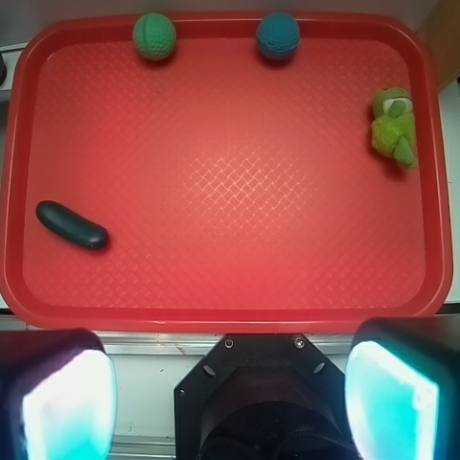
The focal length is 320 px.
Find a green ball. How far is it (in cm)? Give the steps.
Position in the image: (155, 35)
Edges: (132, 37), (176, 37)
Size in pixels = 176 - 132 = 44 px
Physical size ≈ 4.4 cm
Distance from the camera = focal length · physical size / size in pixels = 320 · 4.4 / 44 = 32.0 cm
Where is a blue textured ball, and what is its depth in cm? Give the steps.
Position in the image: (278, 35)
Edges: (257, 36), (299, 36)
Size in pixels = 299 - 257 = 42 px
Physical size ≈ 4.0 cm
Distance from the camera = focal length · physical size / size in pixels = 320 · 4.0 / 42 = 30.5 cm
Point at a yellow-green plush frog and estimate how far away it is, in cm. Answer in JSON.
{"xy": [394, 124], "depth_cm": 27.5}
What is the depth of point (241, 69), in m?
0.319
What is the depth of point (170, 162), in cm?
31.1
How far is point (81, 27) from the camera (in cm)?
31.7
